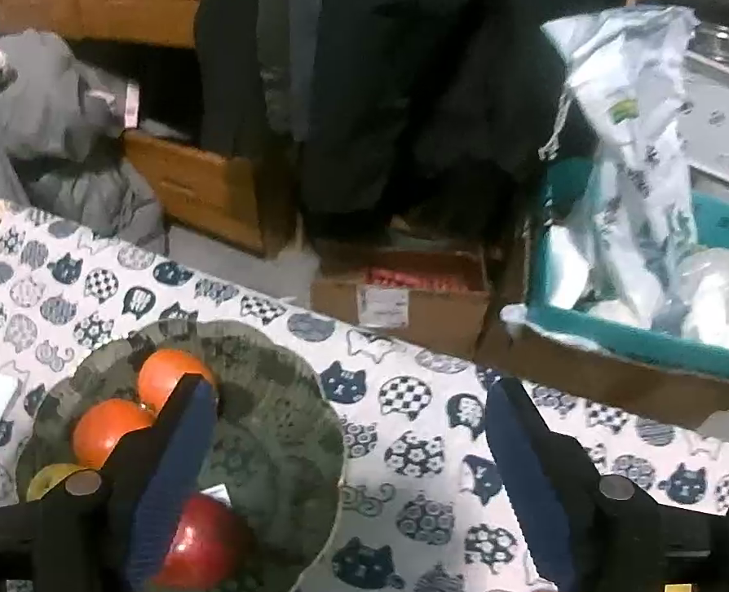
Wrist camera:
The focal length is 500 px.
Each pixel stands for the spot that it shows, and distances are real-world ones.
| distance between the spot at pixel (718, 229) and the spot at pixel (384, 514) | 24.6 inches |
| the spot at pixel (72, 231) to the spot at pixel (209, 514) straight line | 14.2 inches |
| camera range to the spot at pixel (209, 514) | 11.0 inches |
| measured depth of the spot at pixel (72, 231) | 18.8 inches |
| camera depth of the spot at pixel (669, 266) | 19.4 inches |
| the spot at pixel (384, 514)-to-spot at pixel (346, 173) depth gap | 10.1 inches |
| true distance the spot at pixel (346, 173) to the spot at pixel (669, 266) | 15.4 inches |
